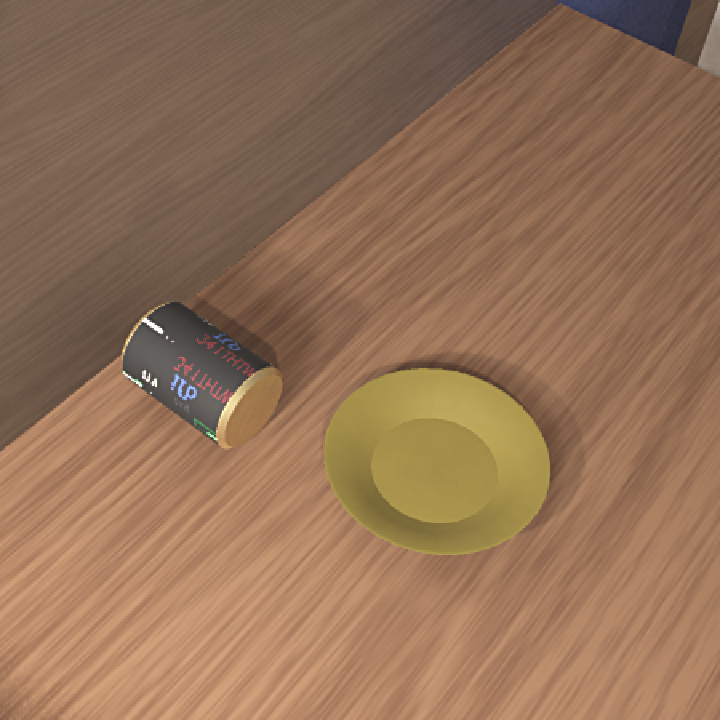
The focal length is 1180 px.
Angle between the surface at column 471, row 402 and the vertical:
63°
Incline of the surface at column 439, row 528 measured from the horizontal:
23°
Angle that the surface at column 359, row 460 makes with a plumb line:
65°
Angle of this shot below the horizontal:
49°
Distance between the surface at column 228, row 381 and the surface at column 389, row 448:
145 millimetres
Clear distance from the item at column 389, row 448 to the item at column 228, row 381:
45 millimetres
